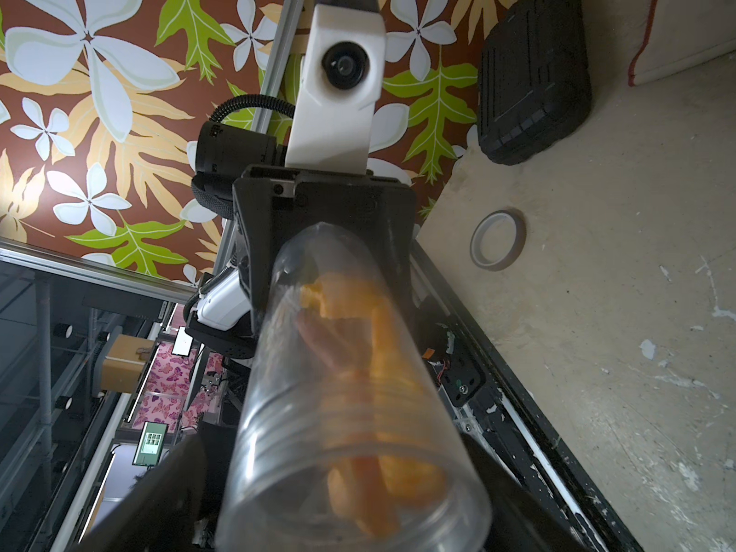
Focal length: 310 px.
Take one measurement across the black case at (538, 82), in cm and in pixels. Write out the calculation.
True size: about 16.4 cm
Edge pixels: (479, 82), (589, 82)
Size in pixels = 589 - 479 = 110 px
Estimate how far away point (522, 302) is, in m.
0.44
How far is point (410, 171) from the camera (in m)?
0.70
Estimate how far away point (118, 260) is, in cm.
70.2
